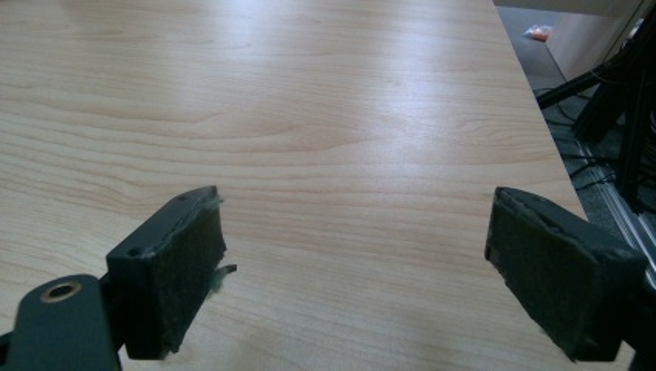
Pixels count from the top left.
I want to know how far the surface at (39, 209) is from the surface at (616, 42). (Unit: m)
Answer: 1.733
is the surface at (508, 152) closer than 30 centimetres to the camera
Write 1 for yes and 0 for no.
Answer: 1
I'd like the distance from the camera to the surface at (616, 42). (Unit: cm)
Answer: 125.7
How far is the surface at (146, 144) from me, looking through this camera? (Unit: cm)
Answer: 18.6
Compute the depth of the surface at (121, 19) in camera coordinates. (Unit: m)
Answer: 0.312
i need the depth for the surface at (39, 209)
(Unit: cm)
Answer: 15.3
